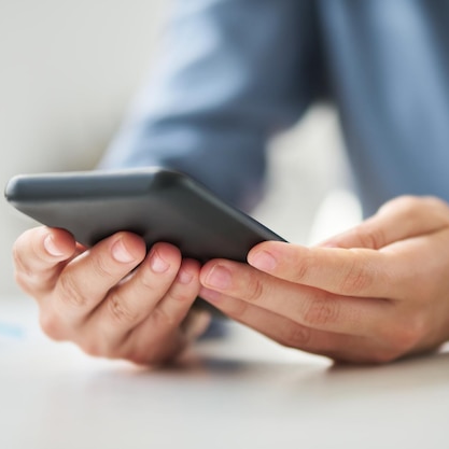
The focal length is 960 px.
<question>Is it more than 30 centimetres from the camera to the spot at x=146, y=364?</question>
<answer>Yep</answer>
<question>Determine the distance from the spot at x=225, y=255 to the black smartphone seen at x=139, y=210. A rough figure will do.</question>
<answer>Around 6 centimetres</answer>
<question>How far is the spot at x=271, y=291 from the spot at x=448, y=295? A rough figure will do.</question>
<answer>Around 12 centimetres</answer>
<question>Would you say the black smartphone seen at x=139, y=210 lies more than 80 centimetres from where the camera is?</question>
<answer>Nope</answer>
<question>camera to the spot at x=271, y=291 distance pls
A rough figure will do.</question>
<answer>Around 46 centimetres</answer>
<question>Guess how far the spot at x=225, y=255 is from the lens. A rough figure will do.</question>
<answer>Around 45 centimetres</answer>
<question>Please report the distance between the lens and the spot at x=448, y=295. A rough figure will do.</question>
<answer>Around 54 centimetres</answer>
